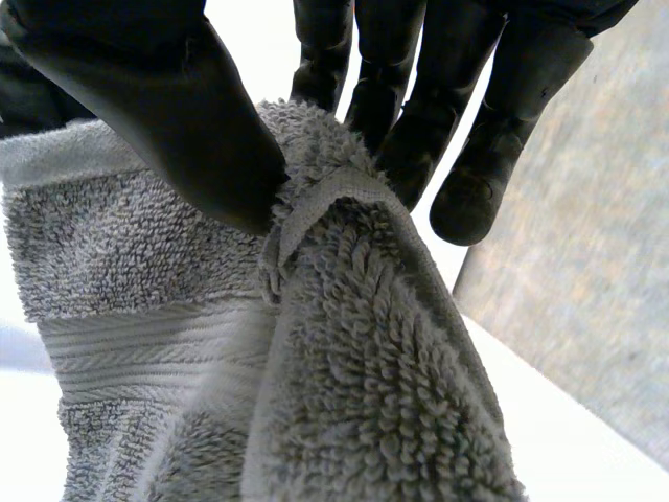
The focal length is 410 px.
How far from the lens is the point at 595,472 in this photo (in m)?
0.429

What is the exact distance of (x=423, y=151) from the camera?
12.9 cm

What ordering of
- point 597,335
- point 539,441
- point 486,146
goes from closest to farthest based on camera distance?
point 486,146 < point 539,441 < point 597,335

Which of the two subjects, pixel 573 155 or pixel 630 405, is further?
pixel 573 155

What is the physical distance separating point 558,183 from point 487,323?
0.281 m

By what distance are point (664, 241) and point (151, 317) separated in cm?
62.7

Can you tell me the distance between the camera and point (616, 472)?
0.441 meters

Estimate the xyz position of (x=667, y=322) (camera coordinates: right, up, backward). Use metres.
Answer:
(0.416, -0.093, -0.504)

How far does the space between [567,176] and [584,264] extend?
6.02 inches

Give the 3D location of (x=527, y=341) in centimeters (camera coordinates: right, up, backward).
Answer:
(33.0, -15.8, -68.9)

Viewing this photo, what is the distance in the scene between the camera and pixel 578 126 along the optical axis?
2.185ft

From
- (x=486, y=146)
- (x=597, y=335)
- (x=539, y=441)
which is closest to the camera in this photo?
(x=486, y=146)

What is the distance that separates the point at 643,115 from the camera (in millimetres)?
574

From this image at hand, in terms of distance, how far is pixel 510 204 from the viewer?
2.544ft

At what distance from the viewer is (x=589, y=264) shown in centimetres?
61.3

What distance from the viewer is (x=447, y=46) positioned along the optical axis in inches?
4.49

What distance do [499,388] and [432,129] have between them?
519mm

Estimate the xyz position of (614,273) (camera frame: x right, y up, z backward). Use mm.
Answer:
(400, -37, -576)

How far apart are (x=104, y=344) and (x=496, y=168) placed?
5.26 inches

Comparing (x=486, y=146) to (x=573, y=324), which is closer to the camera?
(x=486, y=146)

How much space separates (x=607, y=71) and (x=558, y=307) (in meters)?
0.377

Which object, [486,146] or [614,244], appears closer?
[486,146]

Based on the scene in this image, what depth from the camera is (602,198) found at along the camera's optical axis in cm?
61.0
